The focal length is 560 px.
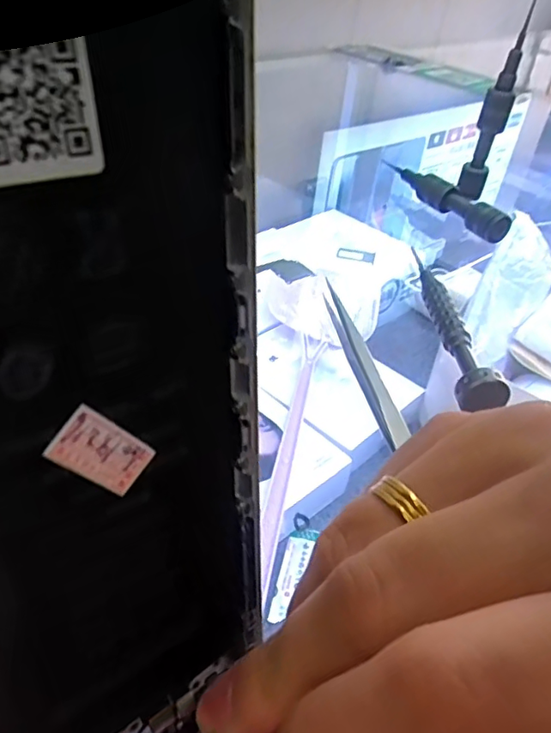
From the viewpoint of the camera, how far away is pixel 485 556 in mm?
80

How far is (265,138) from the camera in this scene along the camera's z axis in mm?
1695

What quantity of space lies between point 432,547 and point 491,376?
131mm

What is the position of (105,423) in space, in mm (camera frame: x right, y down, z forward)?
(-23, 8, 76)

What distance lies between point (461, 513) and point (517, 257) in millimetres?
549

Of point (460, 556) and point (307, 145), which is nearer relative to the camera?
point (460, 556)

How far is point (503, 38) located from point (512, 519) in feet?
8.829

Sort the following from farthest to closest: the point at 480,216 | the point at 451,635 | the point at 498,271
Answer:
the point at 498,271
the point at 480,216
the point at 451,635

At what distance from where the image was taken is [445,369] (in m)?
0.551

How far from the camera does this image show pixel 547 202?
1.198 meters

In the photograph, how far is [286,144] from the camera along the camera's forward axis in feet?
5.566

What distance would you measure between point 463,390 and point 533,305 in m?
0.456

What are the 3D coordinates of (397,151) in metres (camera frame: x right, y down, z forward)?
(0.526, -0.923, 2.463)

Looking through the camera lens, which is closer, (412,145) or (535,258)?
(535,258)

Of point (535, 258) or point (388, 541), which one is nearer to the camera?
point (388, 541)

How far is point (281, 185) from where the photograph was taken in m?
1.755

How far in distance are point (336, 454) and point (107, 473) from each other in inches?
17.30

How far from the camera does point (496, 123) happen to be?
0.358 meters

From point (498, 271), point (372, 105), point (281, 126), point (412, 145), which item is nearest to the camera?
point (498, 271)

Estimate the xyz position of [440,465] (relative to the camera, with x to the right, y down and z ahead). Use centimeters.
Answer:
(3.0, 1.8, 10.0)

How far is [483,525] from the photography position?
0.083 m

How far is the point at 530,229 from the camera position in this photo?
0.589 meters

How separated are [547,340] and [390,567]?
1.775 feet
